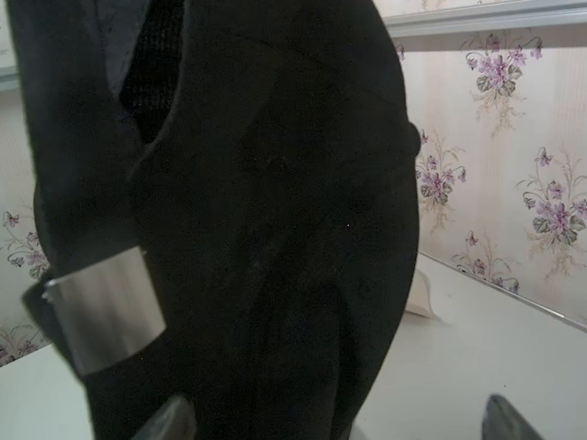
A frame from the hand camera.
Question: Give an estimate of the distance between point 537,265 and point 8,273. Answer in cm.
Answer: About 84.8 centimetres.

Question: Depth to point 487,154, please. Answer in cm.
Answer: About 59.7 centimetres.

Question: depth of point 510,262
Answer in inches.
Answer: About 24.4 inches.

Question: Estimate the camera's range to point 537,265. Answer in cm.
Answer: About 58.2 centimetres.

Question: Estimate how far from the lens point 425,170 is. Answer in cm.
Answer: About 70.9 centimetres.

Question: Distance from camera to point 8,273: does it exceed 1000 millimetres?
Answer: Nope.

